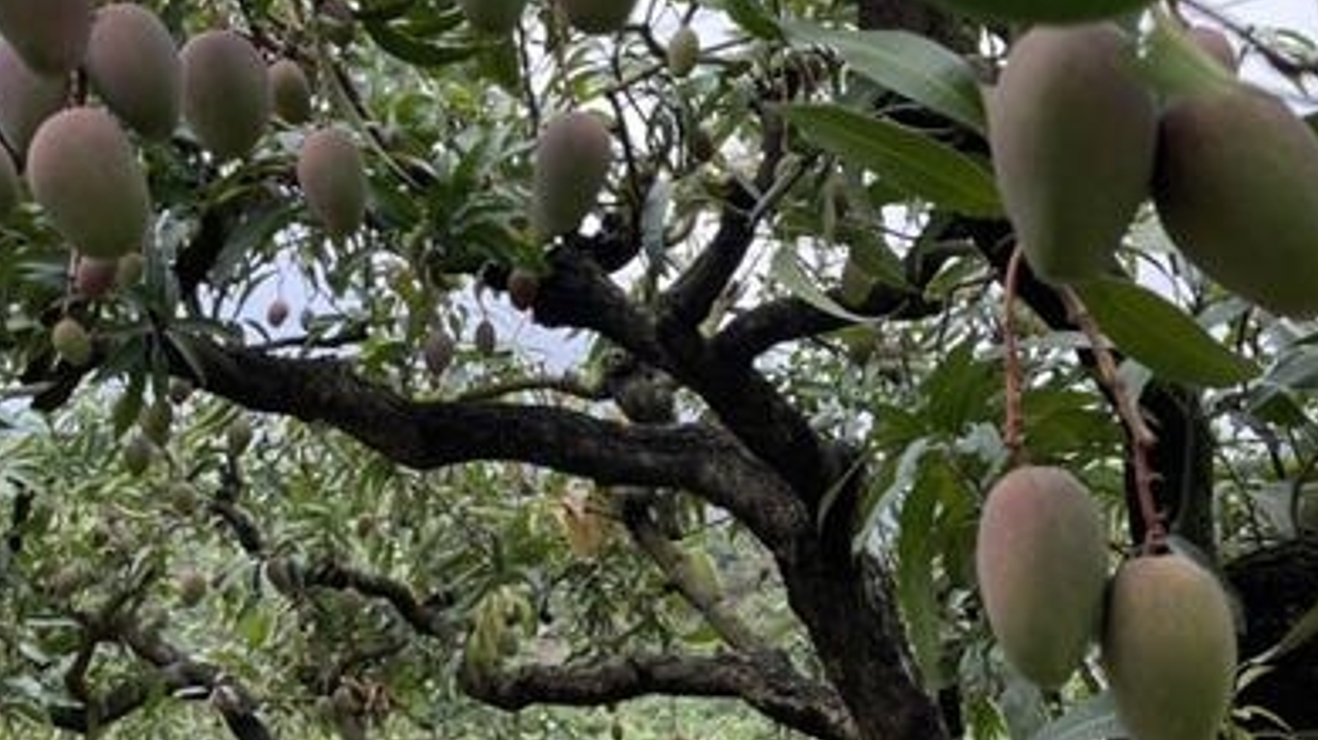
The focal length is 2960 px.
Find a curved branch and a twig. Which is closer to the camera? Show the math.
Curved branch: pixel (498, 434), depth ≈ 345.0 cm
Twig: pixel (1130, 424), depth ≈ 145.6 cm
Comparison: 145.6 < 345.0
Answer: twig
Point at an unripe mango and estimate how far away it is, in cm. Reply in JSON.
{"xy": [1069, 146], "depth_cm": 114.2}
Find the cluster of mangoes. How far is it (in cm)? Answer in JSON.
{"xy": [1113, 609], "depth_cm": 144.3}
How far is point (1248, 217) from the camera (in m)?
1.144
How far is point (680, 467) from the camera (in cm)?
357.8
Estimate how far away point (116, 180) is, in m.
1.635
